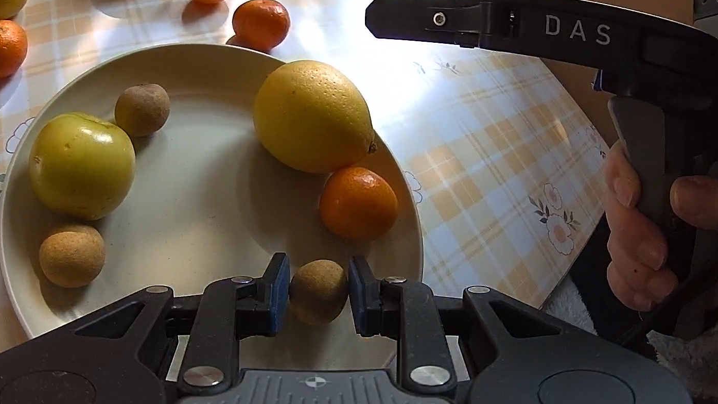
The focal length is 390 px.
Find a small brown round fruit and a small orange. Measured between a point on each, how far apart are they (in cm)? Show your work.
Small brown round fruit: pixel (142, 107), depth ~ 16.7 cm
Small orange: pixel (356, 205), depth ~ 18.0 cm
Gap across the image ~ 11.1 cm
Depth gap = 18.0 - 16.7 = 1.3 cm
Total distance = sqrt(gap across the image**2 + depth gap**2) = sqrt(11.1**2 + 1.3**2) = 11.2 cm
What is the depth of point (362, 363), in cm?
15.9
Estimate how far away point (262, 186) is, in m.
0.197
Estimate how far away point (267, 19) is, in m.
0.236
